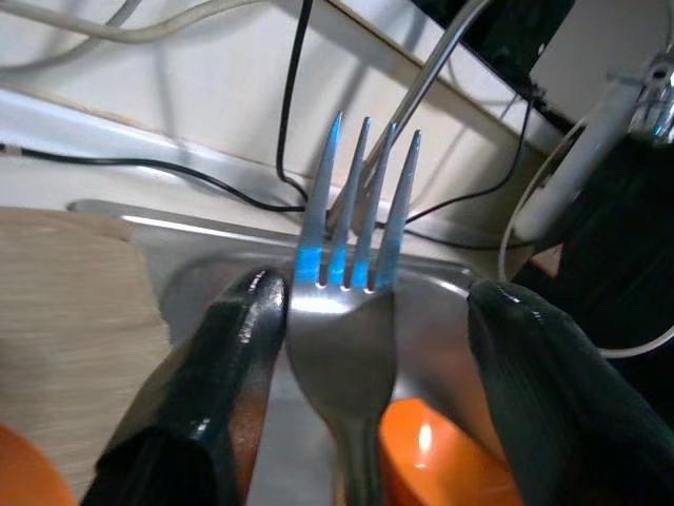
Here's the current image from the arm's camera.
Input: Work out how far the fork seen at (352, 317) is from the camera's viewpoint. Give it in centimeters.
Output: about 10.0 cm
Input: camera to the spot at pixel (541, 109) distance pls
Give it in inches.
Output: about 24.0 in
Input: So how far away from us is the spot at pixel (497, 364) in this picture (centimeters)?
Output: about 8.3 cm
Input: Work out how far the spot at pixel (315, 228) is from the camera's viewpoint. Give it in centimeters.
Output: about 10.3 cm
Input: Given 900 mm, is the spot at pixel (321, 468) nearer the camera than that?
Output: yes
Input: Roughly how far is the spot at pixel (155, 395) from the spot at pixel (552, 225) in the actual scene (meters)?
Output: about 0.656 m
